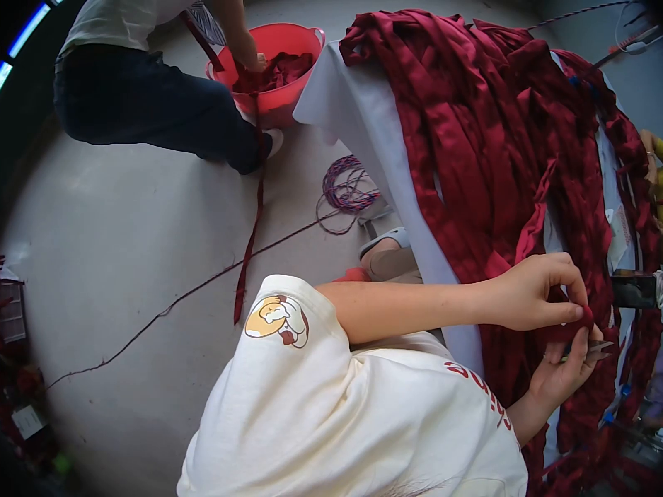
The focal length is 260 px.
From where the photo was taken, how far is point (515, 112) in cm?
27.8

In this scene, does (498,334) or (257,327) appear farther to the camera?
(498,334)

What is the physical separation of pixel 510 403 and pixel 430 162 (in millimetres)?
407

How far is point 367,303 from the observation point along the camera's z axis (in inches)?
10.32

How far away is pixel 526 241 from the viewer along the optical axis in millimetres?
260

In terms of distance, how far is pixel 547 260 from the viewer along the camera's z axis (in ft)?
0.561

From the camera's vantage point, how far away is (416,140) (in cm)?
31.2

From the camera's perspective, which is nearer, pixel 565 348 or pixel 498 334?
pixel 565 348

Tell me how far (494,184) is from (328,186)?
865 millimetres

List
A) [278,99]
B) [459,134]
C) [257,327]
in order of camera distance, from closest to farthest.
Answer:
[257,327]
[459,134]
[278,99]

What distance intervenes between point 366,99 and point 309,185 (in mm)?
782

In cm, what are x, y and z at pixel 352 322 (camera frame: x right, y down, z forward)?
(2.3, 8.2, 27.3)

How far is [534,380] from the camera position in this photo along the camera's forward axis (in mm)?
203

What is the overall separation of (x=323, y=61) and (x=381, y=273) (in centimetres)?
62.8

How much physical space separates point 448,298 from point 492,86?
1.102 ft

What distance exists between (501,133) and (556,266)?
0.623ft

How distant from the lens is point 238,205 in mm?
1077

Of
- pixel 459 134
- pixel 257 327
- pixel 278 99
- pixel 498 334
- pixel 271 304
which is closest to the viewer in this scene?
pixel 257 327

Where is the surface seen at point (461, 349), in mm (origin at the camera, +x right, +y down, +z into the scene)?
(201, 157, 335)

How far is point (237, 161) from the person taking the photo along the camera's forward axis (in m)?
0.962

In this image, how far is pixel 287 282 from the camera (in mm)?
210

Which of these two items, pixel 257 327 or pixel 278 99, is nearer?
pixel 257 327

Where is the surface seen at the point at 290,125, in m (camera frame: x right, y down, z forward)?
(-0.191, -0.562, 1.061)
